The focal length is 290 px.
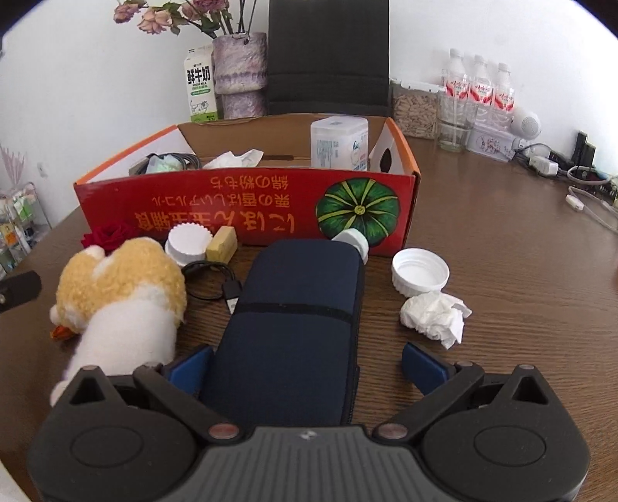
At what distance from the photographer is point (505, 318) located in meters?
0.170

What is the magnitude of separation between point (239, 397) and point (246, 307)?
0.184 feet

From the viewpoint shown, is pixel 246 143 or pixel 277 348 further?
pixel 246 143

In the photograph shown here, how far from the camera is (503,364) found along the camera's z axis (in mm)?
144

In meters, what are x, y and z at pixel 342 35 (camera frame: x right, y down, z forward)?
(0.065, -0.477, 0.409)

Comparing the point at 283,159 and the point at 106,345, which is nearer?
the point at 106,345

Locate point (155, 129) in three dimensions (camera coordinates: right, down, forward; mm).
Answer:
(-494, -479, 732)

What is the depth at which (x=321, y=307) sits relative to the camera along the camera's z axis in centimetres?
14.1

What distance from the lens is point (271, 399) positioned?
10.6 centimetres

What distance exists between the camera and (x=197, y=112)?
1.917 feet

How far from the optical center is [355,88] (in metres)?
0.478

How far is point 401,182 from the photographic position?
17.6 centimetres

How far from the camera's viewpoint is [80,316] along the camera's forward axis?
4.92 inches

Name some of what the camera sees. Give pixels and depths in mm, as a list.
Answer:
- wooden table (521, 270): 207 mm
- yellow plush toy (124, 286): 124 mm
- red cardboard box (247, 211): 209 mm
- navy pouch (294, 328): 132 mm
- white lid (420, 271): 188 mm

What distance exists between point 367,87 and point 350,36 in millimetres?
117

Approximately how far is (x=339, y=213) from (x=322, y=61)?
18.40 inches

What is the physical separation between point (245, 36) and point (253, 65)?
77 millimetres
